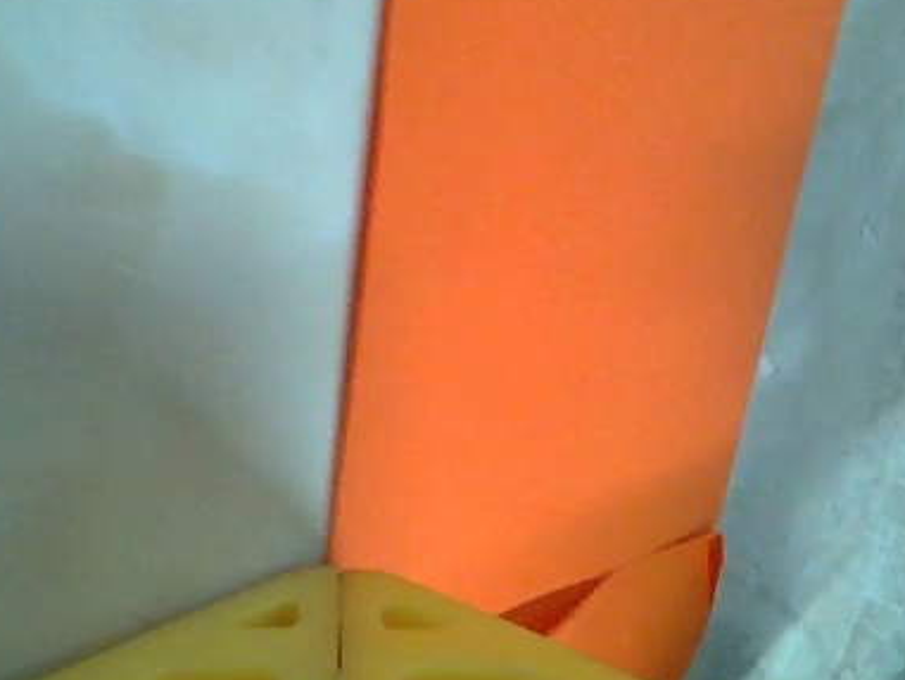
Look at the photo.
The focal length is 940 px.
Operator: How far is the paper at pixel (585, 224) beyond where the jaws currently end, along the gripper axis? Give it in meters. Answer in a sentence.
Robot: The approach depth from the fingertips to the paper at pixel (585, 224) is about 0.037 meters.
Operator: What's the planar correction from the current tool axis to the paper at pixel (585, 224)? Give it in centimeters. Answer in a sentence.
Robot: It's 3.0 centimeters to the right and 2.7 centimeters up in the gripper's frame.
